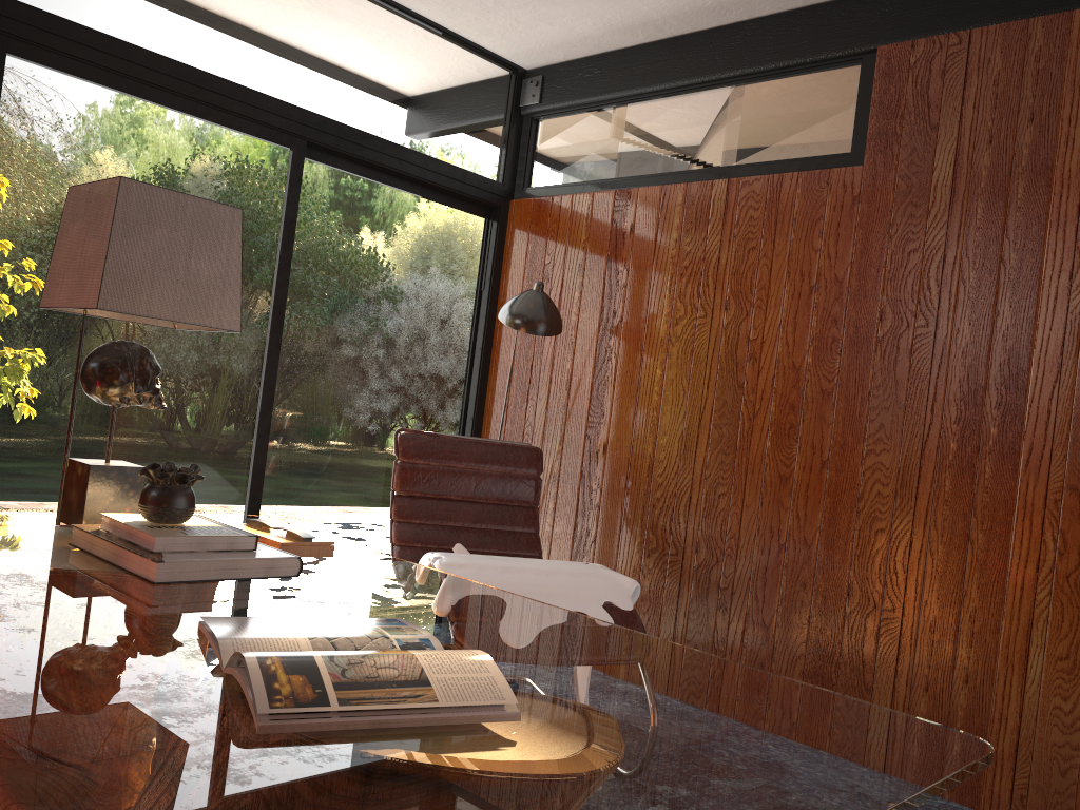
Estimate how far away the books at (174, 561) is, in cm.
177.3
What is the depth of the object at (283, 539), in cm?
204.3
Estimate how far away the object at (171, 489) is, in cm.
176.1
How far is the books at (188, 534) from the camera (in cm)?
176.4
